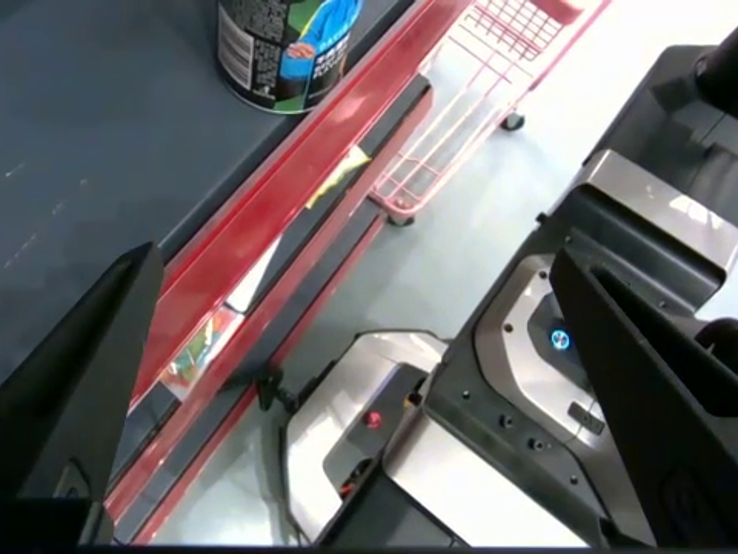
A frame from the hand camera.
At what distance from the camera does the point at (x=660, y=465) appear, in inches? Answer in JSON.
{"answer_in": 3.7}
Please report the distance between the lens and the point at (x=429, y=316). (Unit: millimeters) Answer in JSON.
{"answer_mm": 1323}
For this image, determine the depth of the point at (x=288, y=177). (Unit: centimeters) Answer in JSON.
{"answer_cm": 25.5}
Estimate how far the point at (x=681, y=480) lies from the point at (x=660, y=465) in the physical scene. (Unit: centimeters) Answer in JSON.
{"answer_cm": 0.6}
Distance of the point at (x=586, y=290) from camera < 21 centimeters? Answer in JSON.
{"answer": true}
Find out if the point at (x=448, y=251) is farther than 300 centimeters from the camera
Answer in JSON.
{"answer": false}
